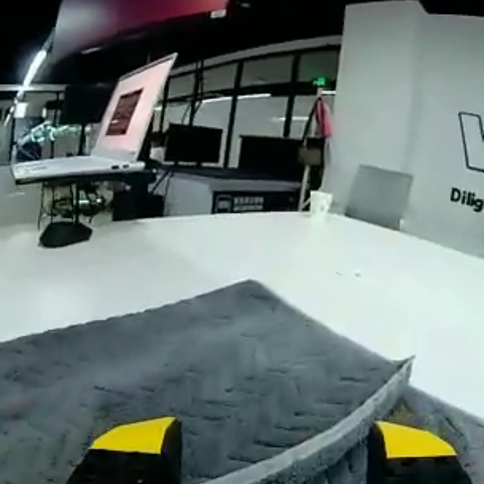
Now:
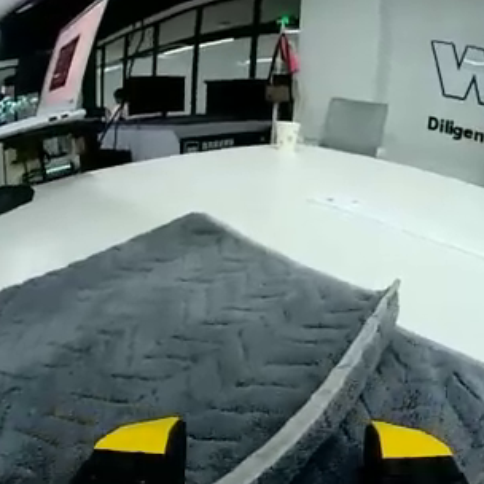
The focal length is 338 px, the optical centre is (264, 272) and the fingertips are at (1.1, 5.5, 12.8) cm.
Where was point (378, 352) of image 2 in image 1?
[393, 401]
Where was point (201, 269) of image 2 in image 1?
[261, 328]
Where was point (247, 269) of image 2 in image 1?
[298, 332]
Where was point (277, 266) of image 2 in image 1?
[321, 332]
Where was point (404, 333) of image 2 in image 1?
[413, 389]
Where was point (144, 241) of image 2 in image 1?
[209, 299]
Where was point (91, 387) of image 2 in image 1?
[188, 408]
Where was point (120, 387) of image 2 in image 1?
[210, 410]
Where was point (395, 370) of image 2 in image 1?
[403, 413]
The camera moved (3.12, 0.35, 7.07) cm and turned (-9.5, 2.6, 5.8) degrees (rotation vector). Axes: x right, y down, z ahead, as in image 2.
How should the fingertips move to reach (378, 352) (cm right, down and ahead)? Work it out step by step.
In image 1: (393, 401)
Lens distortion: too large to triangulate
Depth by eye ~ 17.0 cm
Right of the camera ~ 6.1 cm
Down from the camera ~ 4.3 cm
From the fingertips = (right, down, depth) - fingertips = (6.1, 4.3, 17.0) - (1.1, 5.5, 12.8) = (5.0, -1.2, 4.2) cm
Between the fingers? no
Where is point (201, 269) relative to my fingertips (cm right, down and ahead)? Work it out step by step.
In image 1: (261, 328)
Lens distortion: small
Corrected for the turn = (261, 328) rotated by (9.5, -2.6, -5.8) degrees = (249, 272)
Parallax in x = 249 - 201 = 48 px
Pixels from centre = 249 - 264 = -15 px
Depth = (focal length * move right - pixels from centre * move ahead) / parallax = (338 * 3.12 - (-15) * 7.07) / 48 = (1054.56 - (-106.05)) / 48 = 1160.61 / 48 = 24.2 cm
Right of the camera = (x - centre x) * depth / focal length = (201 - 264) * 24.2 / 338 = -4.5 cm
Down from the camera = (y - centre y) * depth / focal length = (269 - 272) * 24.2 / 338 = -0.2 cm
From the fingertips = (right, down, depth) - fingertips = (-4.5, -0.2, 24.2) - (1.1, 5.5, 12.8) = (-5.6, -5.7, 11.4) cm
Between the fingers? no
